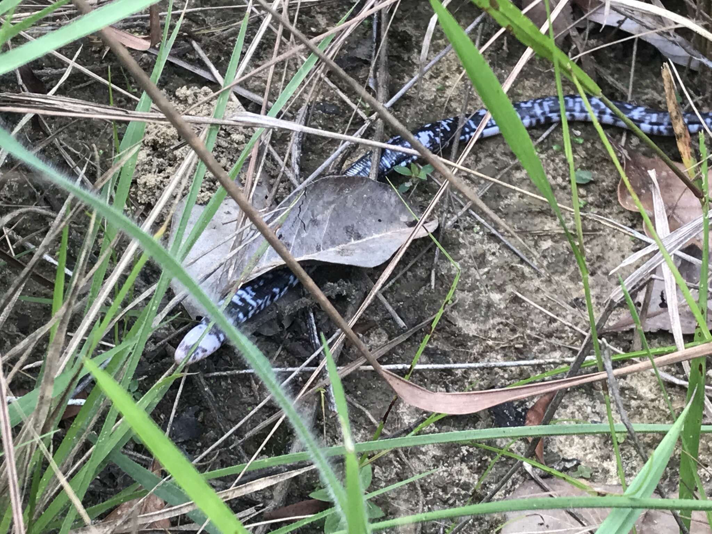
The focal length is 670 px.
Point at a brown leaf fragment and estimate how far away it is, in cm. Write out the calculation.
Position in the image: (537, 419)
Opposite edges: (539, 461), (542, 395)
Size in the image = √((542 − 539)² + (461 − 395)²) = 66 px
Real size ≈ 4.1 cm
Distance = focal length × real size / size in the image = 670 × 4.1 / 66 = 41.6 cm
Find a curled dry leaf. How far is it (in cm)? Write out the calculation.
Position in the image: (520, 391)
Opposite edges: (403, 400), (710, 352)
Size in the image = √((710 − 403)² + (400 − 352)²) = 311 px
Real size ≈ 14.8 cm
Distance = focal length × real size / size in the image = 670 × 14.8 / 311 = 31.9 cm
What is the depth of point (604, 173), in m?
0.56
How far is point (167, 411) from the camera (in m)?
0.42
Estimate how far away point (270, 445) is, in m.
0.42
